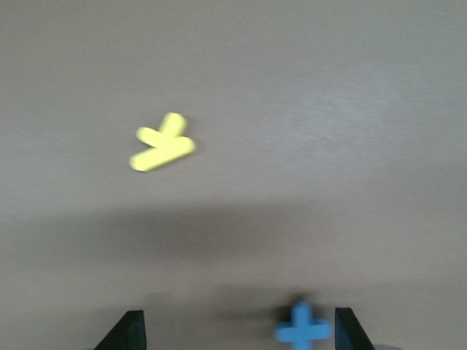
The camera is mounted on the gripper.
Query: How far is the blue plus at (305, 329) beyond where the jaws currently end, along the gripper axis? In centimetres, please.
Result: Around 1.1 centimetres forward.
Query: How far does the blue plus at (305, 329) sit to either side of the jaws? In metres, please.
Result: 0.035 metres right, more or less.
